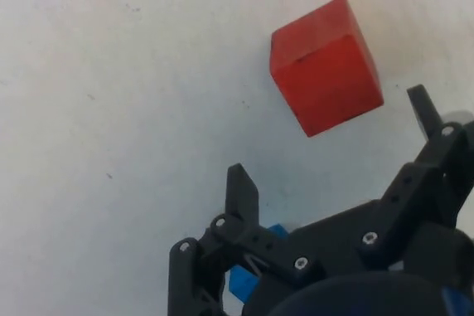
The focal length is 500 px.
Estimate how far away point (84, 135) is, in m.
0.37
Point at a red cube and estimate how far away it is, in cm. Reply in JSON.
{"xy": [323, 68], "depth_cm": 27.4}
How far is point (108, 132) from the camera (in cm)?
36.6
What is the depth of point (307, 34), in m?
0.28
